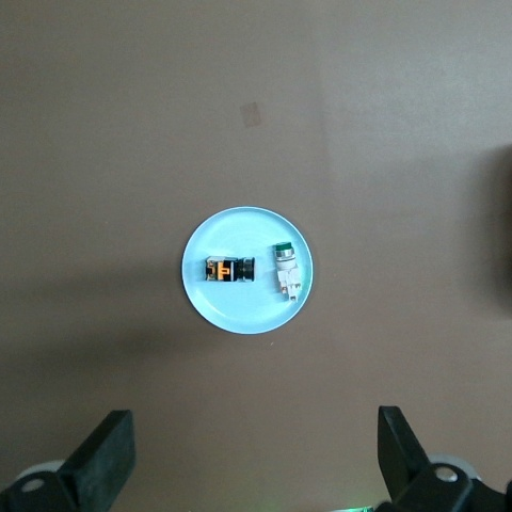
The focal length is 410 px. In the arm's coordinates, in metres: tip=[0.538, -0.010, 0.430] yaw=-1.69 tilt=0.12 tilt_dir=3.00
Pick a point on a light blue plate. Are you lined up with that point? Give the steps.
Light blue plate: pixel (244, 232)
Spot straight below the gripper: (278, 240)
Error right in the picture ≈ -0.048 m
Error up in the picture ≈ 0.013 m
Picture right, in the arm's axes = (cos(yaw), sin(yaw)) = (cos(-1.69), sin(-1.69)) = (-0.119, -0.993)
Picture up, in the arm's axes = (-sin(yaw), cos(yaw)) = (0.993, -0.119)
Move = error right * picture right + error up * picture up = -0.048 * (-0.119, -0.993) + 0.013 * (0.993, -0.119) = (0.019, 0.046) m
New position = tip + move = (0.538, -0.010) + (0.019, 0.046) = (0.557, 0.036) m
Distance to move = sqrt(0.019^2 + 0.046^2) = 0.050 m
Lined up (within 0.02 m)? 0.050 >= 0.02, so no
